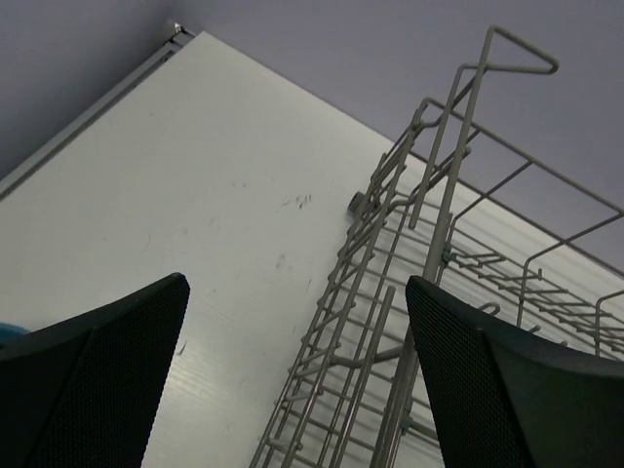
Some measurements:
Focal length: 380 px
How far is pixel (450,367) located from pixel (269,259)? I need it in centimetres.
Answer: 32.2
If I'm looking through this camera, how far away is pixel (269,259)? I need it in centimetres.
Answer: 41.4
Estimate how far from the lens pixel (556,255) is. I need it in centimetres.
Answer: 54.2
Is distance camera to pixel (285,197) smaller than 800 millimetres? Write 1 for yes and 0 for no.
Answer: 1
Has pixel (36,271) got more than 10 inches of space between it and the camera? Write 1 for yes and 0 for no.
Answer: 1
